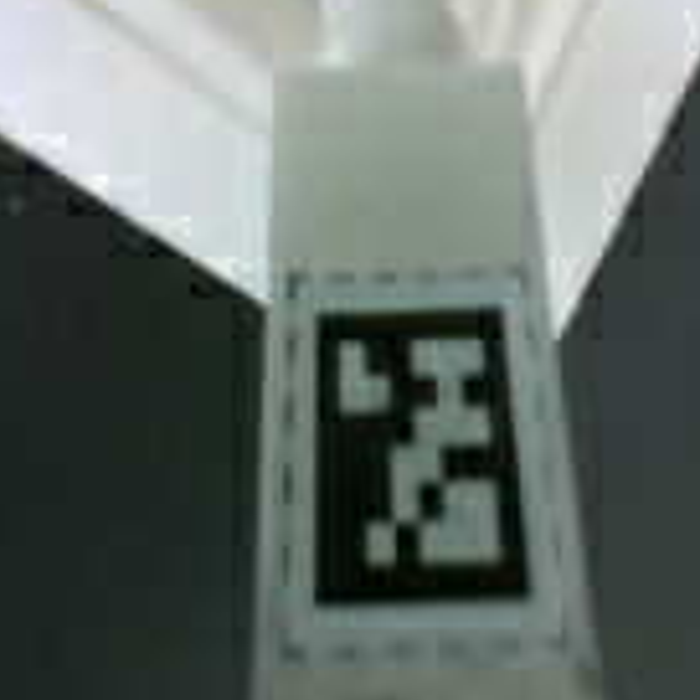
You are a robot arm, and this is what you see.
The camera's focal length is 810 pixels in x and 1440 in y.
### farther from camera: the spot at pixel (697, 491) or the spot at pixel (620, 254)?
a) the spot at pixel (620, 254)
b) the spot at pixel (697, 491)
b

### farther from camera: the spot at pixel (43, 455) or the spot at pixel (187, 244)?
a) the spot at pixel (43, 455)
b) the spot at pixel (187, 244)
a

### farther from camera: the spot at pixel (579, 120) or the spot at pixel (259, 362)?
a) the spot at pixel (579, 120)
b) the spot at pixel (259, 362)
b

### How much distance separates the camera from the spot at pixel (177, 512)?
a) 44.1 cm
b) 22.4 cm
b

### Distance, the spot at pixel (697, 491) to the spot at pixel (187, 244)?
a) 29.7 cm
b) 14.8 cm
b

